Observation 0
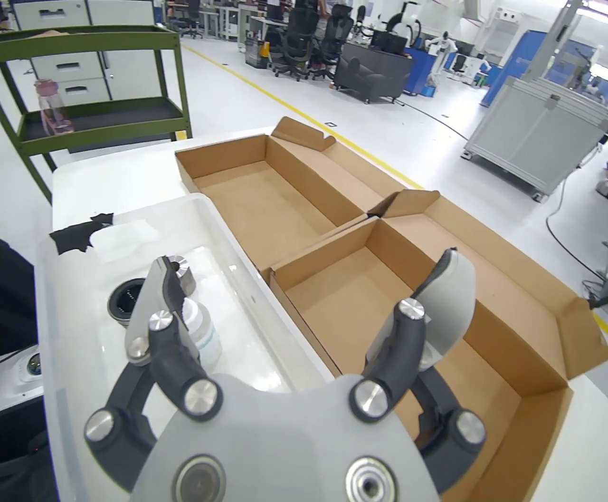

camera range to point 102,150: 1.4 m
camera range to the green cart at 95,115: 1.0 m
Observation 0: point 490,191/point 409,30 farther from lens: point 409,30
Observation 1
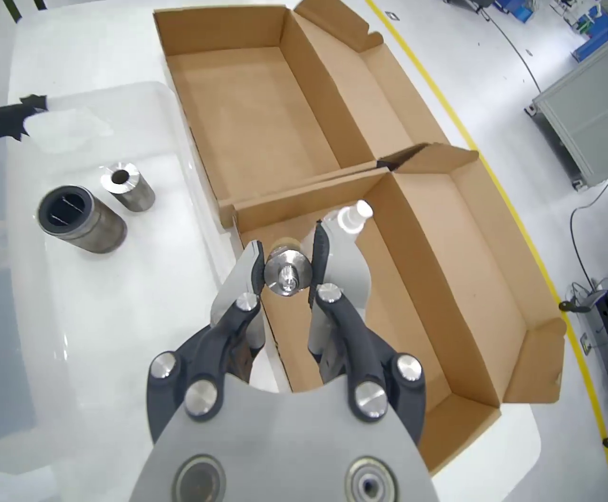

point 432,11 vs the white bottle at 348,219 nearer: the white bottle at 348,219
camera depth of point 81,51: 0.3 m
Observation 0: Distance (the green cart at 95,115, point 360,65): 3.2 m
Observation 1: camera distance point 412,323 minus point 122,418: 0.1 m
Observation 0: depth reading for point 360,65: 2.9 m
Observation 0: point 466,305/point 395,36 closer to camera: point 466,305
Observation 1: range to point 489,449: 0.3 m
